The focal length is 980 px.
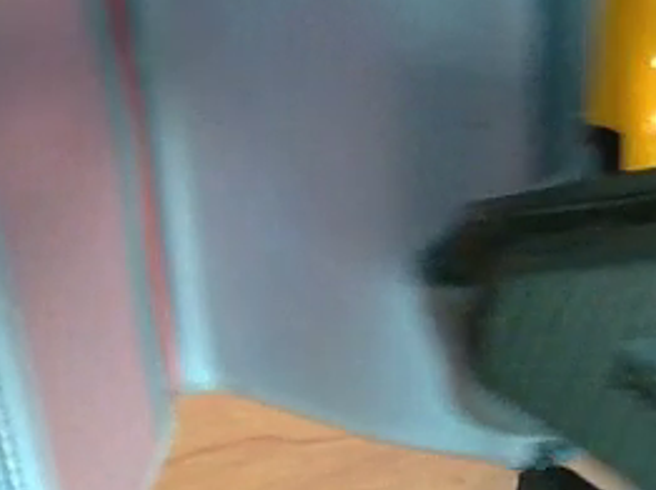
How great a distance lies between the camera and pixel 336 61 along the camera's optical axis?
5.39 inches

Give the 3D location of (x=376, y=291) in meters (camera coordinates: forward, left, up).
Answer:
(0.151, -0.007, -0.007)

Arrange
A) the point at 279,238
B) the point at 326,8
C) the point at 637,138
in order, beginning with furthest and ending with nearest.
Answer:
the point at 637,138
the point at 279,238
the point at 326,8

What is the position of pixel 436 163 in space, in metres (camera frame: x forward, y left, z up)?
(0.137, -0.015, 0.011)

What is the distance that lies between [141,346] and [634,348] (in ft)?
0.249

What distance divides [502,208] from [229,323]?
0.068m

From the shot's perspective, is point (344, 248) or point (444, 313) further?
point (344, 248)

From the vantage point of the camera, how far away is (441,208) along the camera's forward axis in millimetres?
140

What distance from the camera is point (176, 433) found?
193mm

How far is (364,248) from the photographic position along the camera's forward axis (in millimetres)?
149

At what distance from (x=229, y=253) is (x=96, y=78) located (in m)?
0.042

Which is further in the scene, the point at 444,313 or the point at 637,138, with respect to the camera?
the point at 637,138

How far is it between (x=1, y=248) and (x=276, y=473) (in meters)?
0.142

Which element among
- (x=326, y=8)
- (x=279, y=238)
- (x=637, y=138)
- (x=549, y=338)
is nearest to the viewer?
(x=549, y=338)

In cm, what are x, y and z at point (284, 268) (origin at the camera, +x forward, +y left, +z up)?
(15.8, 0.7, -0.4)

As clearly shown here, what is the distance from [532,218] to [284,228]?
5.0cm

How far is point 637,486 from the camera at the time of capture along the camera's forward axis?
0.116 metres

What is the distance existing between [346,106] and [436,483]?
23.1 centimetres

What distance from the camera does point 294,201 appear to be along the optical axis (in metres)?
0.151

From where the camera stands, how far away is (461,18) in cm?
12.7

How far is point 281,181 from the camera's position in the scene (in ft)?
0.494

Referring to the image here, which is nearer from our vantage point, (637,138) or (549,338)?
(549,338)

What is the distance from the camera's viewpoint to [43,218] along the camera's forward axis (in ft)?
0.387
